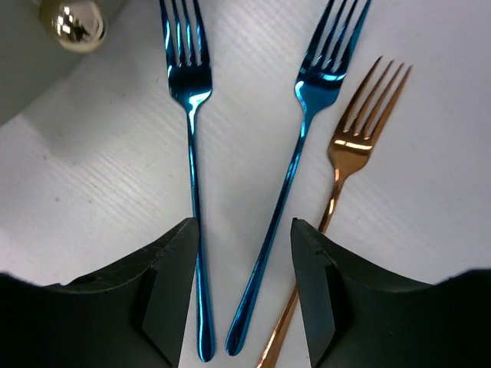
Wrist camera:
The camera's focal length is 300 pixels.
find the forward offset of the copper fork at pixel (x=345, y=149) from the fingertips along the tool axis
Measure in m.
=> 0.040
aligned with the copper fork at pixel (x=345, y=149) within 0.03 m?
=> No.
